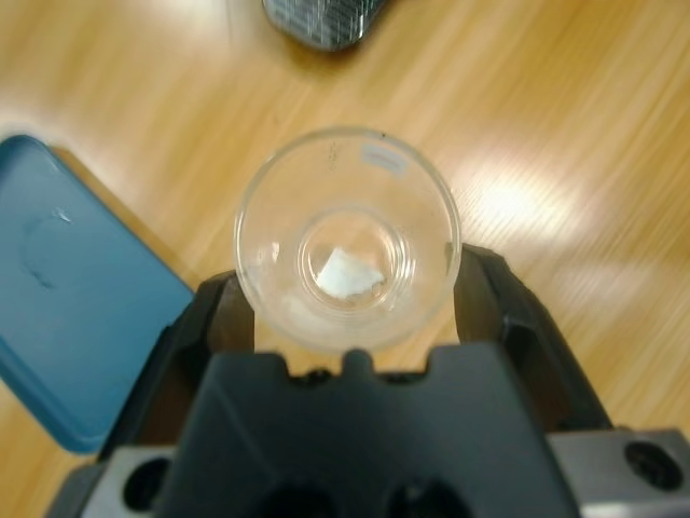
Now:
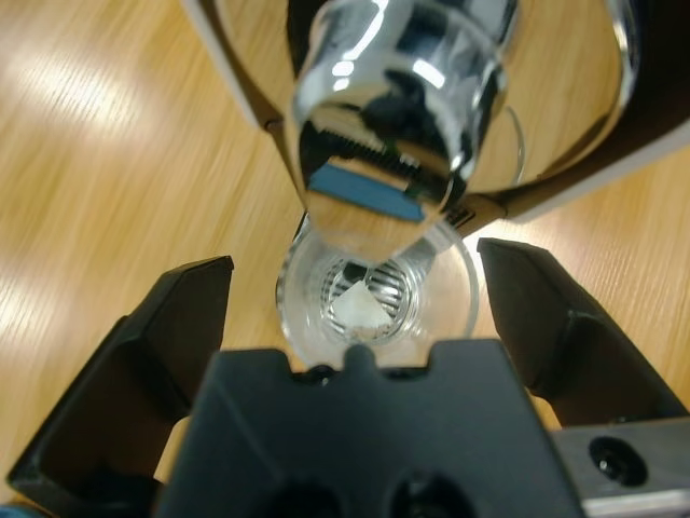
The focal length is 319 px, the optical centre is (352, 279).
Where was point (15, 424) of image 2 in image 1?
[51, 85]
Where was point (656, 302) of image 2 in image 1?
[624, 96]
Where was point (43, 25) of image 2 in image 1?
out of view
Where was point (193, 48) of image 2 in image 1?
out of view
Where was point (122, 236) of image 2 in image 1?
out of view
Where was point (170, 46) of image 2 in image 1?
out of view
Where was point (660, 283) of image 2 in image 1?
[634, 79]
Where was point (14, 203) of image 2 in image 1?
out of view
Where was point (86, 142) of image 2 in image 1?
out of view
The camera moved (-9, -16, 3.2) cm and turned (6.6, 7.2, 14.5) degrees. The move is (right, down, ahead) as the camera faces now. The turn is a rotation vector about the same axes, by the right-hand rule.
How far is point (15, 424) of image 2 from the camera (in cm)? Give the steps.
Match in image 1: (51, 85)
Lens distortion: too large to triangulate
Depth by eye ≈ 20.4 cm
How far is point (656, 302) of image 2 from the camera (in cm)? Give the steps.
Match in image 1: (624, 96)
Lens distortion: small
With the camera's turn undone = (624, 96) rotated by (-6.6, -7.2, -14.5) degrees = (507, 106)
Parallax in y = 106 - 302 = -196 px
Pixels from centre = 106 - 279 = -173 px
Depth = (focal length · move down - pixels from centre · move ahead) / parallax = (319 · (-16) - (-173) · 3.2) / (-196) = (-5104 - (-553.6)) / (-196) = -4550.4 / (-196) = 23.2 cm
